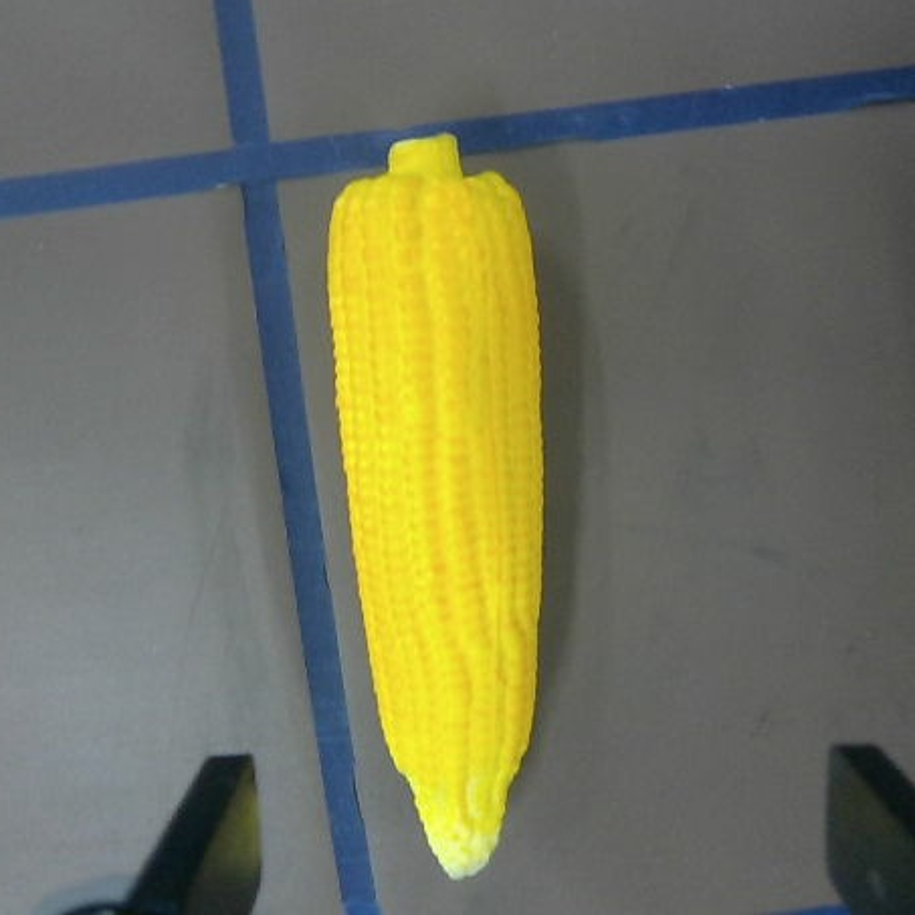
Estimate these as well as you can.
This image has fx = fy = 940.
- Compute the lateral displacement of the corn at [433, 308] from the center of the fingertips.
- 0.8 inches left
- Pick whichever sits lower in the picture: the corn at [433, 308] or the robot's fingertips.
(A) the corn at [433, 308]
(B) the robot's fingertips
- B
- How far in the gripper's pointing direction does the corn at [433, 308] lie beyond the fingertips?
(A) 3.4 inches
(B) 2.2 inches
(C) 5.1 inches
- B
